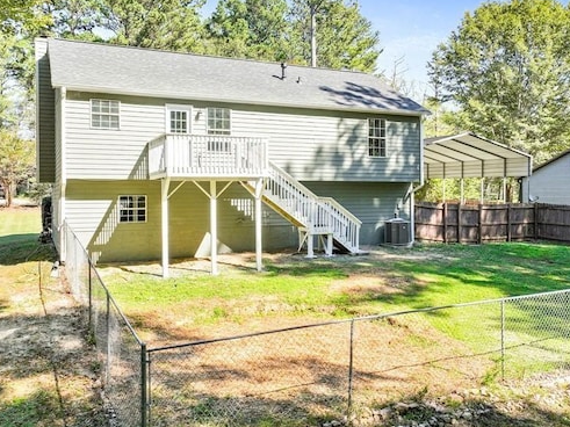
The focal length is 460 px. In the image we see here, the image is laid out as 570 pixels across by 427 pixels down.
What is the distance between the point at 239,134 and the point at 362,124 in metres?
4.70

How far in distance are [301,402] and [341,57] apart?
3611 cm

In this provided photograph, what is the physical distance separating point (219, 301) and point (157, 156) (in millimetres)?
4812

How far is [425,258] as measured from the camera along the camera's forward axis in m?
14.6

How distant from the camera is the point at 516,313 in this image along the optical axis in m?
8.87

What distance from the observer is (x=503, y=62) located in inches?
1294

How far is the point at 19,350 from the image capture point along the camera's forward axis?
6912 millimetres

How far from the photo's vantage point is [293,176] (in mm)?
15168

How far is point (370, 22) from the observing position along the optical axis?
38.9 metres

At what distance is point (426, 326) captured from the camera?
8.17 metres

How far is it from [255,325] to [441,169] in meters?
18.9

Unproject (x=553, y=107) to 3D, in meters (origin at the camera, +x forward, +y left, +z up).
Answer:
(31.97, -18.37, 7.32)

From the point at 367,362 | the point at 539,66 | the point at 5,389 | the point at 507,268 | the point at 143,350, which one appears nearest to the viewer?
the point at 143,350

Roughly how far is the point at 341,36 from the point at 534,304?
31674 mm

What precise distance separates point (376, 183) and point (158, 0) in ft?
81.9

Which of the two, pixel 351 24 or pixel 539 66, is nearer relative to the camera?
pixel 539 66

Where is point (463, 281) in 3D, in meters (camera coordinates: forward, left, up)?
(11.44, -4.34, -1.64)

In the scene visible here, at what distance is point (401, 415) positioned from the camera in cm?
522

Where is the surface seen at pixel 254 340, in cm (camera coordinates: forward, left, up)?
(759, 50, -206)

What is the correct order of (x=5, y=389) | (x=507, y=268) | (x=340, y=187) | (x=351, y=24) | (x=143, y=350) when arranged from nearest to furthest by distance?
(x=143, y=350)
(x=5, y=389)
(x=507, y=268)
(x=340, y=187)
(x=351, y=24)

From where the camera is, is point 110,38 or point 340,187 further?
point 110,38

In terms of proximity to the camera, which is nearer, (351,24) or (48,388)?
(48,388)

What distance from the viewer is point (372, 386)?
5963mm
